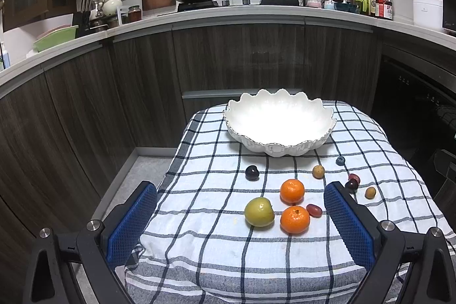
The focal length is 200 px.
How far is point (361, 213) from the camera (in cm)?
7.2
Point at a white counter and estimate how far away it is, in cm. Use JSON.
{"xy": [243, 16], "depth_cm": 77.1}
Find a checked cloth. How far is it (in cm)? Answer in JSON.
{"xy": [229, 257], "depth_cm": 25.1}
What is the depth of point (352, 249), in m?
0.067
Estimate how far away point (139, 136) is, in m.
1.125
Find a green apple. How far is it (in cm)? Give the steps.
Pixel: (259, 211)
Edge pixels: (244, 215), (273, 209)
Apparent size = sqrt((273 - 244)^2 + (215 - 209)^2) = 30 px
Real size: about 4.4 cm
Distance = focal length * real size / apparent size = 200 * 4.4 / 30 = 29.3 cm
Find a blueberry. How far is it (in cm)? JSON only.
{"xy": [340, 160], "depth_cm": 40.6}
